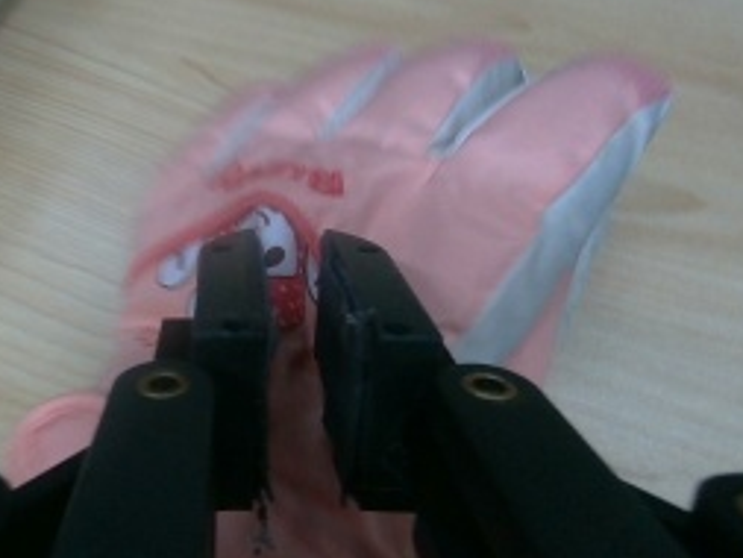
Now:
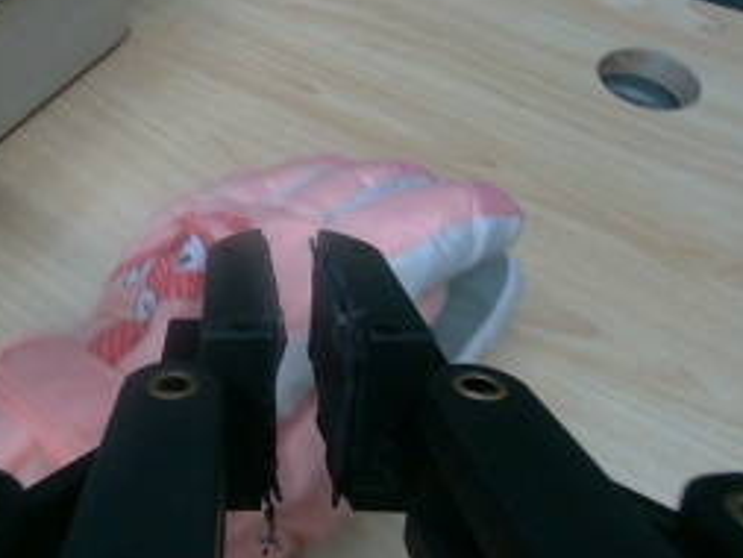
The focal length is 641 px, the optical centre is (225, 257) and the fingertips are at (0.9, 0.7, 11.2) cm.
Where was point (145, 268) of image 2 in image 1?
[189, 258]
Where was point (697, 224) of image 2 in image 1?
out of view
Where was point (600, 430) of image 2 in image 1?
[737, 319]
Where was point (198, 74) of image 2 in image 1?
out of view
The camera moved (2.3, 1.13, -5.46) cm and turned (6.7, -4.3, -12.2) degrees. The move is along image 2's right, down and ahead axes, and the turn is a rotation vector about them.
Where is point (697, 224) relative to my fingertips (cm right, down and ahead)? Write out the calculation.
Match in image 1: out of view, so can't triangulate
Estimated depth ≈ 27.8 cm
Right of the camera ≈ 20.7 cm
Down from the camera ≈ -1.4 cm
From the fingertips = (right, down, depth) - fingertips = (20.7, -1.4, 27.8) - (0.9, 0.7, 11.2) = (19.8, -2.1, 16.6) cm
Would the fingertips close on that exact spot? no
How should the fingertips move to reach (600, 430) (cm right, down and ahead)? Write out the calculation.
Match in image 1: (737, 319)
Lens distortion: small
With the camera's turn undone = (737, 319) rotated by (-6.7, 4.3, 12.2) degrees = (802, 526)
Disparity in x = 802 - 600 = 202 px
Pixels from centre = 802 - 225 = 577 px
Depth = (focal length * move right - pixels from centre * move ahead) / disparity = (641 * 2.3 - 577 * (-5.46)) / 202 = (1474.3 - (-3150.42)) / 202 = 4624.72 / 202 = 22.9 cm
Right of the camera ≈ 13.6 cm
Down from the camera ≈ 6.2 cm
From the fingertips = (right, down, depth) - fingertips = (13.6, 6.2, 22.9) - (0.9, 0.7, 11.2) = (12.7, 5.5, 11.7) cm
Would the fingertips close on that exact spot? no
